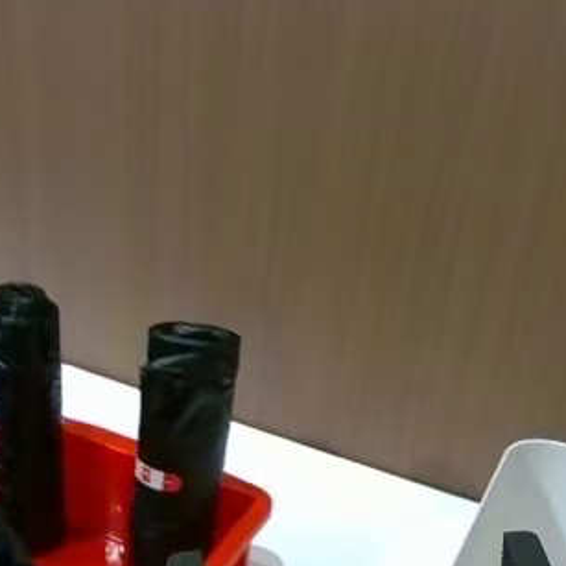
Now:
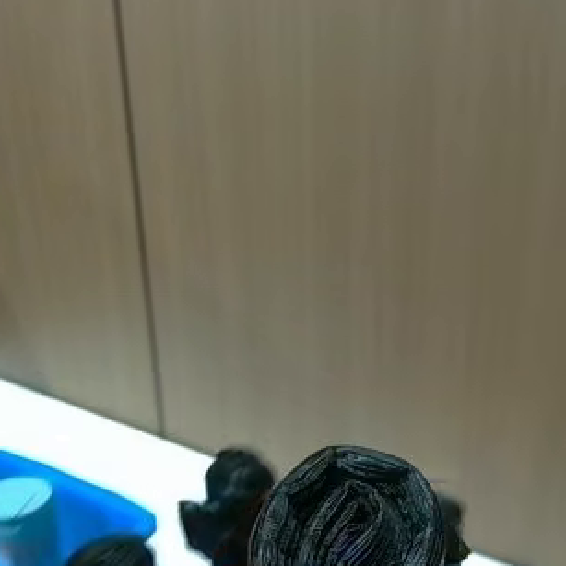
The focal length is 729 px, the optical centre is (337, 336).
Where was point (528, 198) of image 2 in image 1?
[330, 75]
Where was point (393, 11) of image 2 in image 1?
out of view
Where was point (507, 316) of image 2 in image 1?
[308, 194]
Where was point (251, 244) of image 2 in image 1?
[60, 114]
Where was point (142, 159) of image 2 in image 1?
out of view
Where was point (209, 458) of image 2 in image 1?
hidden
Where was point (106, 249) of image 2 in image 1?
out of view
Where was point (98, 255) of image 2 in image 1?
out of view
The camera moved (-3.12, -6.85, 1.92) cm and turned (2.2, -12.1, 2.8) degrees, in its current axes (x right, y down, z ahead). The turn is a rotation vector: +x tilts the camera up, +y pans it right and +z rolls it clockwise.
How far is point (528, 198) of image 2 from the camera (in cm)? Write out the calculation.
In image 1: (330, 75)
Lens distortion: small
Corrected for the turn = (330, 75) rotated by (-2.2, 12.1, -2.8) degrees = (473, 99)
Parallax in y = 99 − 198 = -99 px
Pixels from centre = 99 − 336 = -237 px
Depth = (focal length × move down − pixels from centre × move ahead) / parallax = (729 × (-6.85) − (-237) × 1.92) / (-99) = (-4993.65 − (-455.04)) / (-99) = -4538.61 / (-99) = 45.8 cm
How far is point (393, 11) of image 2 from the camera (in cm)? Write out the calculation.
In image 1: out of view, so can't triangulate
Depth by eye ≈ 45.6 cm
